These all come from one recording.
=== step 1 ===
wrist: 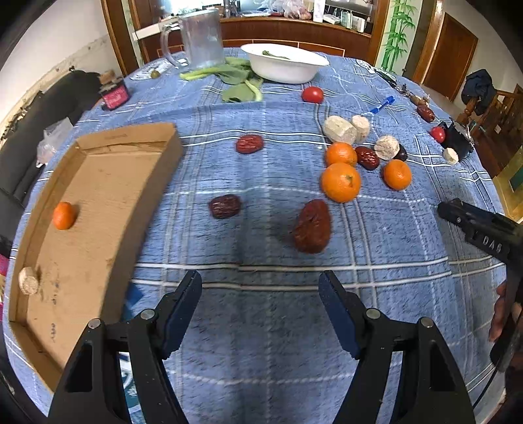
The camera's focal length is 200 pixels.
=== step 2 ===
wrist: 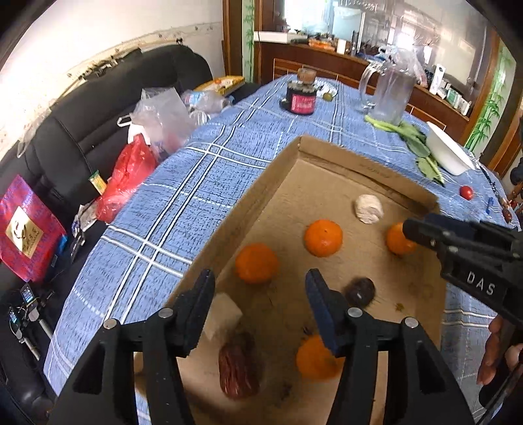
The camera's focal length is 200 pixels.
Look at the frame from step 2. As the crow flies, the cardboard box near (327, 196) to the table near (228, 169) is 4.8 inches.
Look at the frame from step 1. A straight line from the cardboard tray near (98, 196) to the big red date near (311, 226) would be 9.2 inches long.
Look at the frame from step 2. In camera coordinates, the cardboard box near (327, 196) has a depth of 8.6 inches.
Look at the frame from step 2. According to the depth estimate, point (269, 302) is 6.0 inches from the camera.
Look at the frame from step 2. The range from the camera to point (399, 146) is 11.8 inches.
